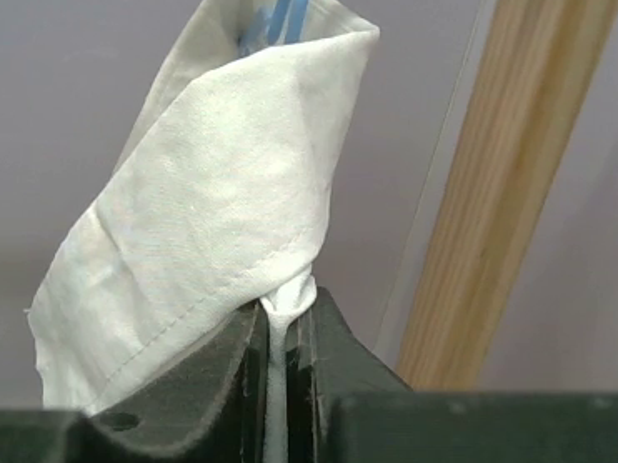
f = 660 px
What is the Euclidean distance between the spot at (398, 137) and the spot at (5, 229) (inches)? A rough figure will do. About 12 in.
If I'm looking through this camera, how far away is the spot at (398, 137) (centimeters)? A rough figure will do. About 52 cm.
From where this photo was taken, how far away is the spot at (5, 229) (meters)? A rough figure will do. About 0.51 m.
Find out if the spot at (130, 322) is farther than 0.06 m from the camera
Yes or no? Yes.
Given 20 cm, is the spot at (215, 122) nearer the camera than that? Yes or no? Yes.
